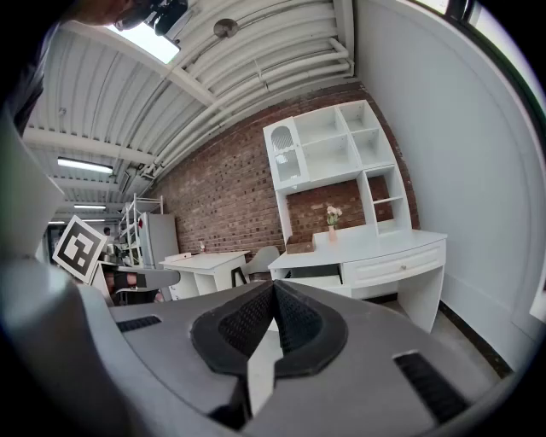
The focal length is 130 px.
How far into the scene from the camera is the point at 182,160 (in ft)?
6.920

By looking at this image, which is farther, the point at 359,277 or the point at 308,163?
the point at 308,163

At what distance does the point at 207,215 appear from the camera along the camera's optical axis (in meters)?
1.788

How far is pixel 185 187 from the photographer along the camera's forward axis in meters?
2.032

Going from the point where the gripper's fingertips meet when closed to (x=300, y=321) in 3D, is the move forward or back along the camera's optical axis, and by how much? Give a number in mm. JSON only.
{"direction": "back", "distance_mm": 38}

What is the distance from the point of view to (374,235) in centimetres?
82.7

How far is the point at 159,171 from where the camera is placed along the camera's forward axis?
2.096m

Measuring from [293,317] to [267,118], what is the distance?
195.1 centimetres

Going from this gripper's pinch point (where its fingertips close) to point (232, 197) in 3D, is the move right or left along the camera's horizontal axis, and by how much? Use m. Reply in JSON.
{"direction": "left", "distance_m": 0.547}

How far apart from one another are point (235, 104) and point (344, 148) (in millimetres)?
1423

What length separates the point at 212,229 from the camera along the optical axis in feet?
5.751

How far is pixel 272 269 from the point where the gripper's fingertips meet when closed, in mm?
663

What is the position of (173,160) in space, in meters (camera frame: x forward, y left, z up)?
(1.943, 1.905, 1.050)

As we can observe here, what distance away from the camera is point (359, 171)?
846 millimetres

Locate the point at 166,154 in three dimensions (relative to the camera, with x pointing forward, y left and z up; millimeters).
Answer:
(1871, 2043, 1168)

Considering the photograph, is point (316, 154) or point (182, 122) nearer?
point (316, 154)

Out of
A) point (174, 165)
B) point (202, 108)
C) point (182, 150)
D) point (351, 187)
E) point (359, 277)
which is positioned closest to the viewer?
point (359, 277)

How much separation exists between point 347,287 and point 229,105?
2172mm

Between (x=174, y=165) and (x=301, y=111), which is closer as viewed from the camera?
(x=301, y=111)

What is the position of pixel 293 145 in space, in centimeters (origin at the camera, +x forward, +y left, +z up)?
(100.0, -15.8, 60.0)

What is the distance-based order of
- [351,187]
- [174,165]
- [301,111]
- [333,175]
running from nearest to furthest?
1. [333,175]
2. [351,187]
3. [301,111]
4. [174,165]

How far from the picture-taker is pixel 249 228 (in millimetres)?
1522

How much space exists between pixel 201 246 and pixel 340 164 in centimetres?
207.7

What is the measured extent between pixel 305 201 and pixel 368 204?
59.1 cm

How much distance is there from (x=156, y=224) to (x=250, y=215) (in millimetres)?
1825

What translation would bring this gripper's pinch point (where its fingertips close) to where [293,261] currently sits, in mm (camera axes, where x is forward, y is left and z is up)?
(614, -111, -207)

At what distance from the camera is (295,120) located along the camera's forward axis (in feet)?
3.388
